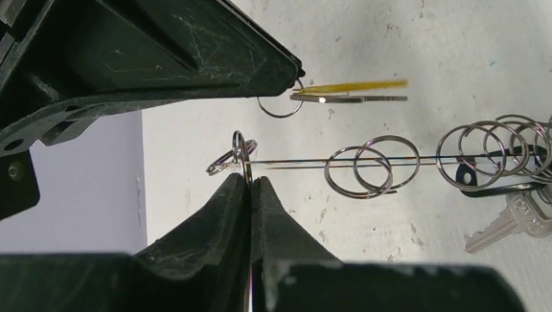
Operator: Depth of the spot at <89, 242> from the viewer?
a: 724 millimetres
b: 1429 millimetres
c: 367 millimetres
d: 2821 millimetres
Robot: a
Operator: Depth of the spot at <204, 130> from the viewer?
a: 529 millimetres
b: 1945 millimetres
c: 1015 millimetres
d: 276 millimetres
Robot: a
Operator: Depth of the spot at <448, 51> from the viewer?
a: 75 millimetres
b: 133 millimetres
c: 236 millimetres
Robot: c
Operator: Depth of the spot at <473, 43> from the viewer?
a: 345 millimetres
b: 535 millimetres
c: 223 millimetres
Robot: c
